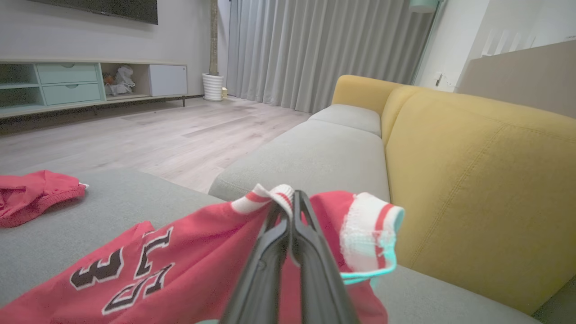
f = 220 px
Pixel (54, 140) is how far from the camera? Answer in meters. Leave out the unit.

1.49

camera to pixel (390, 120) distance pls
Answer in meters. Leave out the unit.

1.53

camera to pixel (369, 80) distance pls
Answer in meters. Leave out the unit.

2.58

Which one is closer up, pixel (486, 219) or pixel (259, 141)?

pixel (486, 219)

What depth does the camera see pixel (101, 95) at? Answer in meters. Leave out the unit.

1.89

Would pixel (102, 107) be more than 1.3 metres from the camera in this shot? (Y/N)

Y

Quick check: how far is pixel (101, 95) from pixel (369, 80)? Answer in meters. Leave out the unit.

2.72

